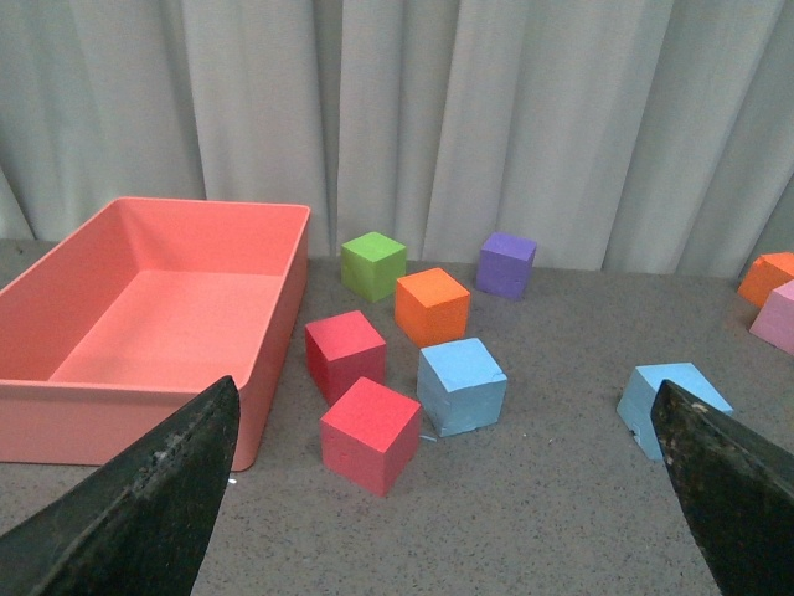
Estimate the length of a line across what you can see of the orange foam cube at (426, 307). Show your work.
True size ≈ 9.2 cm
Opposite edges: (394, 316), (469, 297)
Apparent size = sqrt((469 - 394)^2 + (316 - 297)^2) = 77 px
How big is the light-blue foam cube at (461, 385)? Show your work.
True size ≈ 8.3 cm
Opposite edges: (450, 341), (472, 429)
Apparent size = sqrt((472 - 450)^2 + (429 - 341)^2) = 91 px
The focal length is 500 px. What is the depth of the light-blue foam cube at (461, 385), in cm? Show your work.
Distance = focal length * true size / apparent size = 500 * 8.3 / 91 = 45.6 cm
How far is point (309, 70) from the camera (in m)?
0.595
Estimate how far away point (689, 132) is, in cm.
62.6
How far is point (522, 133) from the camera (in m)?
0.642
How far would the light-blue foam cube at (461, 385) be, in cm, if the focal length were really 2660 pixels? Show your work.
Distance = focal length * true size / apparent size = 2660 * 8.3 / 91 = 242.6 cm
